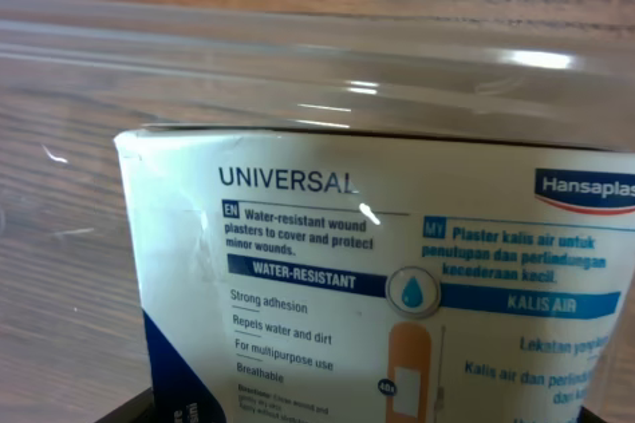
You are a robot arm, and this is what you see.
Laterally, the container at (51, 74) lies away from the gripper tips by 125 millimetres left.
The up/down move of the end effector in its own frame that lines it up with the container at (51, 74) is 59 millimetres up.
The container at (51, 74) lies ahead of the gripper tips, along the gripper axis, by 121 millimetres.
